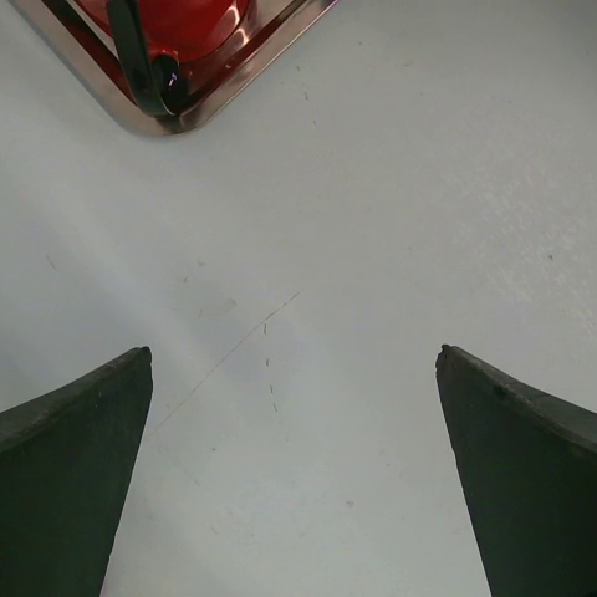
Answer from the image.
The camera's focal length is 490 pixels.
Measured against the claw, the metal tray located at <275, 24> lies left.
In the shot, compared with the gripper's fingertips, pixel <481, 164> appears higher.
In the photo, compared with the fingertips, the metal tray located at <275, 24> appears higher.
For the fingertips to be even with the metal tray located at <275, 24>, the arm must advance 0.19 m.
